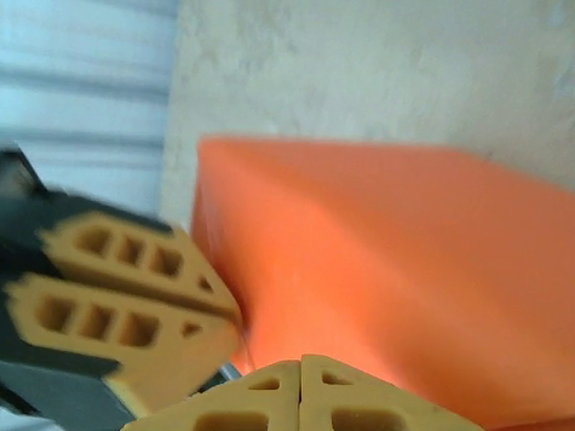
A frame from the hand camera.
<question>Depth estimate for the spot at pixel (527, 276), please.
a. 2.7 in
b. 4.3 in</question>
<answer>b</answer>
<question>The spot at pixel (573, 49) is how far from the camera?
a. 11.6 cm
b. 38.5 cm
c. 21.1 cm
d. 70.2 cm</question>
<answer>c</answer>
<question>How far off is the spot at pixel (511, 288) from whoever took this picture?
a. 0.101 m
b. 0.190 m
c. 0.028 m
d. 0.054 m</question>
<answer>a</answer>
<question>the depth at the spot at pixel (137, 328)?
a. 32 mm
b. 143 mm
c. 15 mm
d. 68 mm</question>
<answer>b</answer>
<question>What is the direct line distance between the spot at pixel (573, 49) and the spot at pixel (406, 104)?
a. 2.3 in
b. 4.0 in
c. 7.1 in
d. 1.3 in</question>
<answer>b</answer>
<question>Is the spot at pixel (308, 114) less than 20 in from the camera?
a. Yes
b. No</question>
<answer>a</answer>
